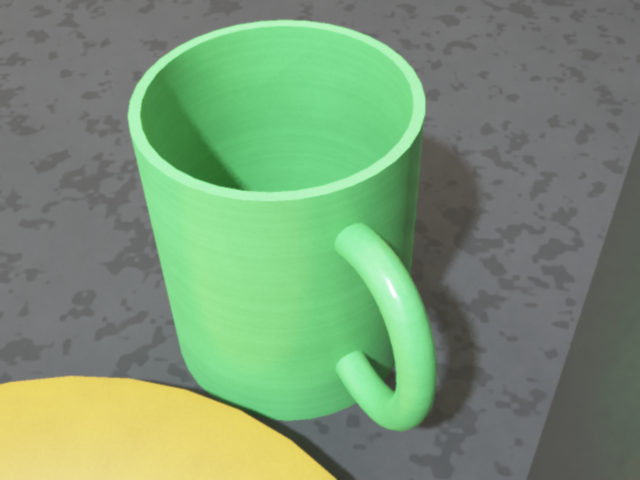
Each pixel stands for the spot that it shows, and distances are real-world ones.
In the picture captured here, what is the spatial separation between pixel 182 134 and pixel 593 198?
0.169 meters

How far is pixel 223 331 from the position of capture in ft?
0.774

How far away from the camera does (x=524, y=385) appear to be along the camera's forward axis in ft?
0.885

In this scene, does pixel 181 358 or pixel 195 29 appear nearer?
pixel 181 358

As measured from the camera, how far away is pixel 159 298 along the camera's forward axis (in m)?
0.298

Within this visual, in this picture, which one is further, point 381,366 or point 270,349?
point 381,366

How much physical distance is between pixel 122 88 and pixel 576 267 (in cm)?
21.8

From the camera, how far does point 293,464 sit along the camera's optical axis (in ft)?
0.773

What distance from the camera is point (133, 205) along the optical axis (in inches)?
13.07

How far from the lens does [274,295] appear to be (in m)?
0.218

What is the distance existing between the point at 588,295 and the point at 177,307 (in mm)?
132

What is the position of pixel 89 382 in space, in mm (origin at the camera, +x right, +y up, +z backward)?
(-71, -44, -256)

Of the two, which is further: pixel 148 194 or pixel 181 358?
pixel 181 358

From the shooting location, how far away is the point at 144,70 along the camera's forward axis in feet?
1.301

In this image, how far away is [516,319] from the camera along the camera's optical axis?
0.946 ft

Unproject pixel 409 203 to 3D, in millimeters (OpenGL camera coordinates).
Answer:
(24, 10, -225)

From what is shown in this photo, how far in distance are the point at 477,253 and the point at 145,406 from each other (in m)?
0.134
